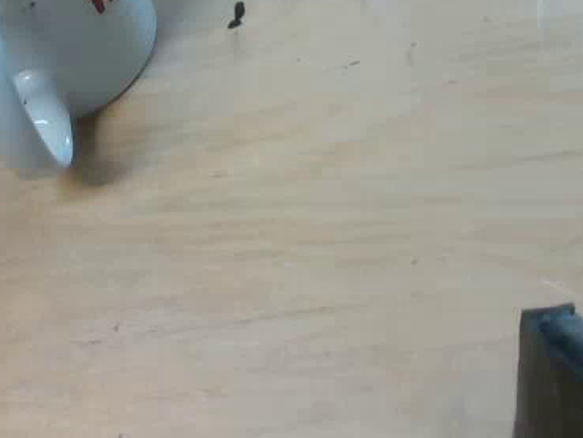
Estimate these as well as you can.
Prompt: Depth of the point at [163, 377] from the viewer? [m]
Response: 0.298 m

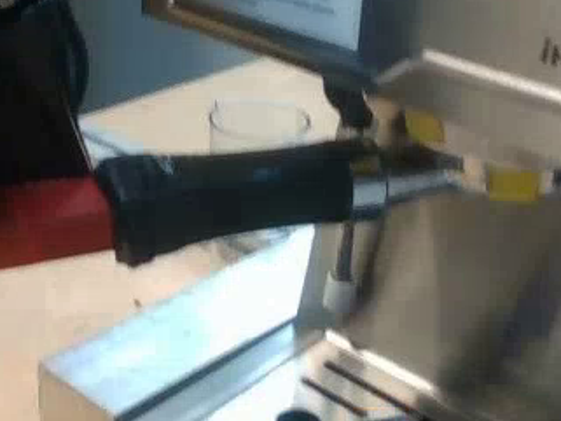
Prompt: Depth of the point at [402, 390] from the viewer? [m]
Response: 0.447 m

